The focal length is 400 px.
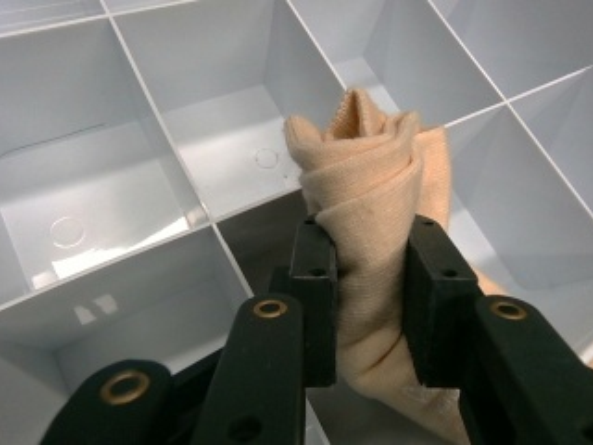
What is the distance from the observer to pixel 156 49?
0.501 ft

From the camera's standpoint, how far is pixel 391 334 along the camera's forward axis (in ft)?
0.304

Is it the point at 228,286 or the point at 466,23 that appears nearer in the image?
the point at 228,286

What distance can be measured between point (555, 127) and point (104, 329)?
0.732ft

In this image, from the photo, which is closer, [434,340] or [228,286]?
[434,340]

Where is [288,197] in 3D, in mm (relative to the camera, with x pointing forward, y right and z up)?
(123, -2, 8)

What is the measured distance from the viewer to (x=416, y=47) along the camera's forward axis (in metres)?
0.183

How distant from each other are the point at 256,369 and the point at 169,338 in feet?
0.346

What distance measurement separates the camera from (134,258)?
0.358ft

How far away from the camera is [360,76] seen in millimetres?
216

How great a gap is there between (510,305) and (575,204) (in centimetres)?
10.3

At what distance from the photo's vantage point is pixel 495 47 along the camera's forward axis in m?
0.209

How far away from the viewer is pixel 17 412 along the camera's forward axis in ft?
0.340

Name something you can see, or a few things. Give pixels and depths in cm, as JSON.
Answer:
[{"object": "rolled tan cloth", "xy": [369, 186], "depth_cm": 8.4}]

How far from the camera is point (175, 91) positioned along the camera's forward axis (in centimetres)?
17.8

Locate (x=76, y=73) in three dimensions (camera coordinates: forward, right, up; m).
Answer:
(0.146, -0.077, 0.052)

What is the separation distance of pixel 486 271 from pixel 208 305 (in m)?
0.126
